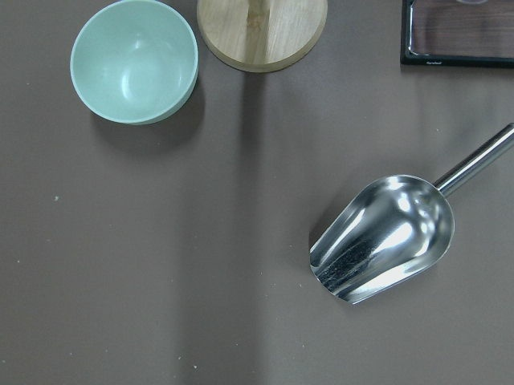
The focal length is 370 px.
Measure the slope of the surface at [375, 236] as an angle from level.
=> 3°
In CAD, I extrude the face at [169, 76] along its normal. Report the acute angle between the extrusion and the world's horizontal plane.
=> 79°
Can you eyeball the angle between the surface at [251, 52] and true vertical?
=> 88°
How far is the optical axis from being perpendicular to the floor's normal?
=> 83°
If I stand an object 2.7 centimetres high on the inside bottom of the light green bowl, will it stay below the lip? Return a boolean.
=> true
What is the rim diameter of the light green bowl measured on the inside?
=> 12.6 centimetres
